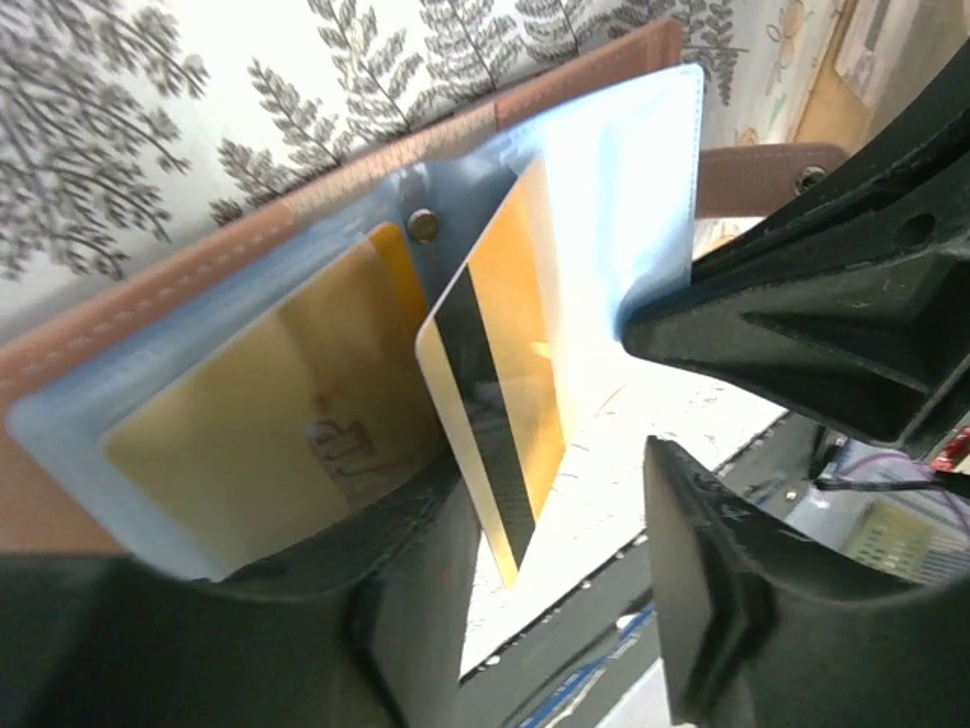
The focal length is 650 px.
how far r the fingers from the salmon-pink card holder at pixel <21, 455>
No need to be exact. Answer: 10 cm
